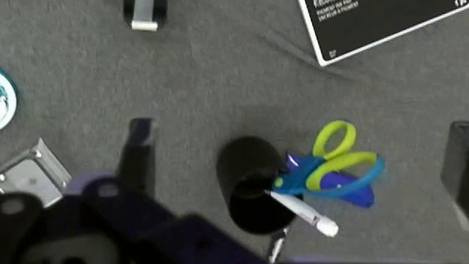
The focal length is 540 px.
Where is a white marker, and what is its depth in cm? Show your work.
Location: (292, 203)
Endpoints: (277, 193), (336, 233)
Apparent span = √((336 - 277)² + (233 - 193)²) = 71 px
Real span ≈ 7.6 cm
Depth = focal length · real span / apparent span = 540 · 7.6 / 71 = 57.8 cm
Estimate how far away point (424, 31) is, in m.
0.649
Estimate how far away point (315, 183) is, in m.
0.542
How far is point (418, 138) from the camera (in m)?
0.693
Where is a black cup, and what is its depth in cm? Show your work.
Location: (250, 163)
Endpoints: (244, 137), (264, 234)
Apparent span = √((264 - 244)² + (234 - 137)²) = 99 px
Real span ≈ 11.4 cm
Depth = focal length · real span / apparent span = 540 · 11.4 / 99 = 62.2 cm
